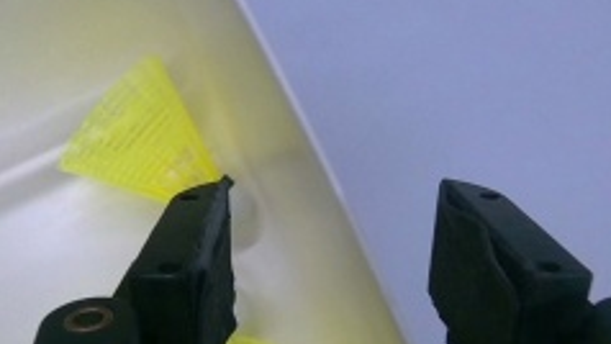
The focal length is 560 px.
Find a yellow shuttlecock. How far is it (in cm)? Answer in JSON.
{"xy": [134, 150], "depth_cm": 23.5}
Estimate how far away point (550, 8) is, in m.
0.294
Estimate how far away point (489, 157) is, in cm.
28.1
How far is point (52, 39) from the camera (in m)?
0.237
